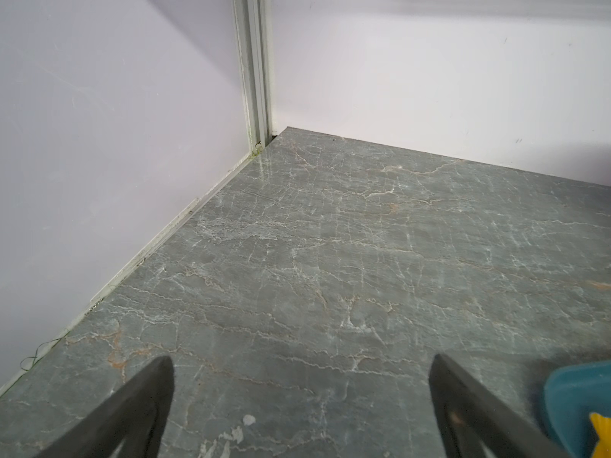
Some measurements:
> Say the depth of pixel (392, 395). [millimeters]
178 millimeters
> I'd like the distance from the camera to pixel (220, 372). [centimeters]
18.4 centimeters
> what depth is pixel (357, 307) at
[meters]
0.223 meters
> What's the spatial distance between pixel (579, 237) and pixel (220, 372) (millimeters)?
380 millimeters
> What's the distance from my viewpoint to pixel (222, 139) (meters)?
0.406 meters
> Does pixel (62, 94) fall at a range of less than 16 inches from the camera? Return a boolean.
true
